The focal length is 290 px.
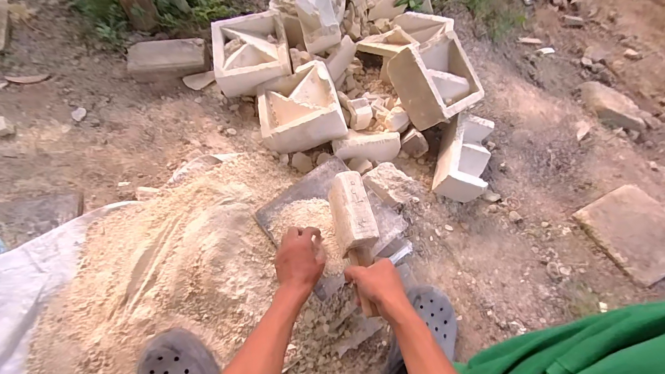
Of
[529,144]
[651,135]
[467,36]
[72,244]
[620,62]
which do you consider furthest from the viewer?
[620,62]

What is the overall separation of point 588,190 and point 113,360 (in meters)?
1.147

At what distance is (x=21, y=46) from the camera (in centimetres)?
90.4

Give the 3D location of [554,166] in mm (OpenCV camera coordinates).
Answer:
(625, -57, 829)

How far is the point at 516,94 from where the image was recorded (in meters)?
0.913

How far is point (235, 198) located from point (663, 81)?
1.812 metres

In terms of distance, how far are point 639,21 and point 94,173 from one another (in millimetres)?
2340

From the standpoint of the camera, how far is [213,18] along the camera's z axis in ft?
2.943

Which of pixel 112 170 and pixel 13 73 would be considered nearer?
pixel 112 170

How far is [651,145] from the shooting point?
108.0cm

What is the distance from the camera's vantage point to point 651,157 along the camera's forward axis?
1.056 metres

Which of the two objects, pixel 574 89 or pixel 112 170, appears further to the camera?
pixel 574 89

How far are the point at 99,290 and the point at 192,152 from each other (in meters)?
0.350

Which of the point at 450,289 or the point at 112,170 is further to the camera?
the point at 112,170

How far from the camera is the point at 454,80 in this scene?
0.752 m

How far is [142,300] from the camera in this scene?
55.9cm

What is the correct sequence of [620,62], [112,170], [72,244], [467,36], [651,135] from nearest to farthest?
[72,244] → [112,170] → [467,36] → [651,135] → [620,62]

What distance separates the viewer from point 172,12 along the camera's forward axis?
0.910m

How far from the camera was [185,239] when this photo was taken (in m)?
0.611

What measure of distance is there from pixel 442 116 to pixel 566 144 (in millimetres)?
458

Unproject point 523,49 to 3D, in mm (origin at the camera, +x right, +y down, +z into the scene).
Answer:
(812, -586, 1253)

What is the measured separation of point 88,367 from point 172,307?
0.561 feet

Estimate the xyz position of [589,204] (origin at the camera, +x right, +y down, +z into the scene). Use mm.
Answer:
(640, 42, 732)
